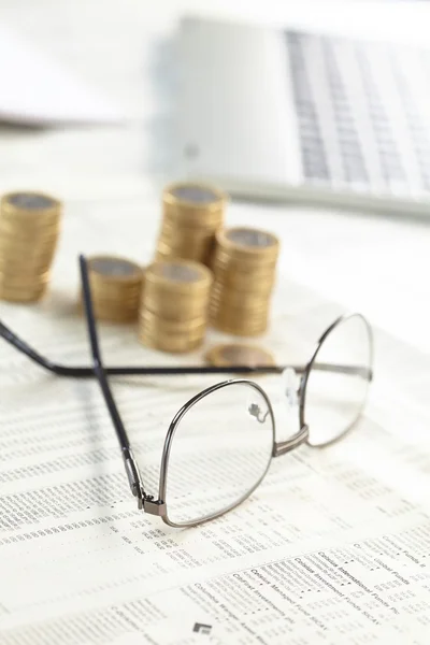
Prompt: please estimate depth for the nose pad @ (290,399)
No need to be exact.
Response: ~51 centimetres

Prompt: please estimate depth for the gold coin @ (239,356)
No need to be exact.
Response: ~56 centimetres

Prompt: please estimate depth for the stack of gold coin @ (243,281)
No need to be exact.
Response: ~57 centimetres

Prompt: Is the stack of gold coin @ (243,281) more than 4 centimetres in width? True or false?
Response: false

Prompt: Longest visible extent of the gold coin @ (239,356)? No need to be exact.
Response: ~2 centimetres

Prompt: Check the length of the stack of gold coin @ (243,281). No need to be exact.
Response: ~4 centimetres

